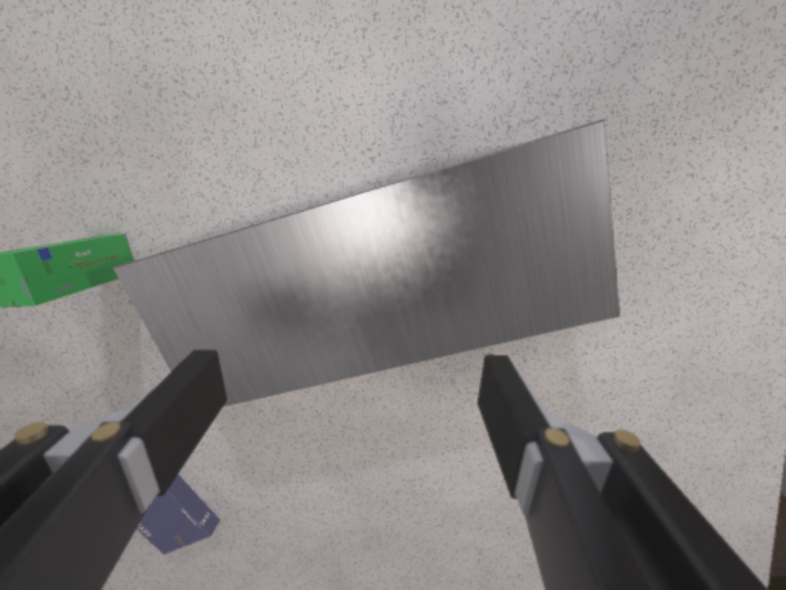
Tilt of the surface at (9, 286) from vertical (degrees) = 90°
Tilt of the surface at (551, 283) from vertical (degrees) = 90°
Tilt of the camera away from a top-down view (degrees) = 19°
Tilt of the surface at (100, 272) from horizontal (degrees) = 90°
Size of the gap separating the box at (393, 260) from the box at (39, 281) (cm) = 4 centimeters
